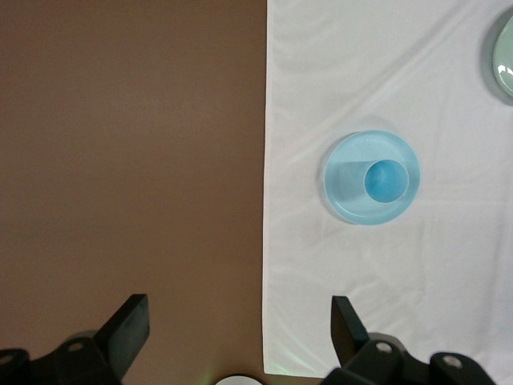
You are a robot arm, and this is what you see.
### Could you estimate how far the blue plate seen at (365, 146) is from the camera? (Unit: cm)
About 59.9 centimeters.

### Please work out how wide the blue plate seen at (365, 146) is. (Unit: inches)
It measures about 7.4 inches.

